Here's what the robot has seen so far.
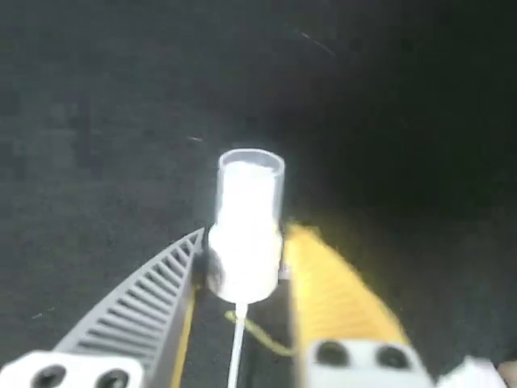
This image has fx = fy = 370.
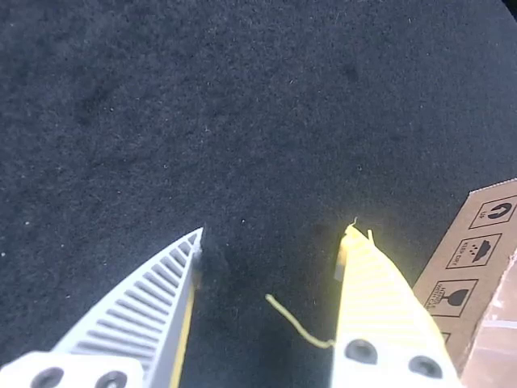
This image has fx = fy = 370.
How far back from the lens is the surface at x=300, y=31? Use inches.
8.5 inches.

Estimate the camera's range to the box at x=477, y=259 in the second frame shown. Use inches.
6.9 inches.

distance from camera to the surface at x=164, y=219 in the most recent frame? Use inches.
6.3 inches.

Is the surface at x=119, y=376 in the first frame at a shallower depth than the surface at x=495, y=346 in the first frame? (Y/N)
Y.

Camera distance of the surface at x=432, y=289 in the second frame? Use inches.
7.2 inches.

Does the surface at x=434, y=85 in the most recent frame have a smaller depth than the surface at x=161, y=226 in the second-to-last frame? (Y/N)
N.

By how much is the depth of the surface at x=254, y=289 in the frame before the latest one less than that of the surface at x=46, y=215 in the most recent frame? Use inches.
1.0 inches.

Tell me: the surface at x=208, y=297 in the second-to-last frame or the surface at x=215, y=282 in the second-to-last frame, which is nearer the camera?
The surface at x=215, y=282 in the second-to-last frame.

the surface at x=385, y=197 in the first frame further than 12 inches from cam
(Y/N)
N.

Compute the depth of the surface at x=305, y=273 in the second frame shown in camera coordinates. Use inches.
7.0 inches.

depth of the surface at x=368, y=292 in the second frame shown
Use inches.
4.0 inches.

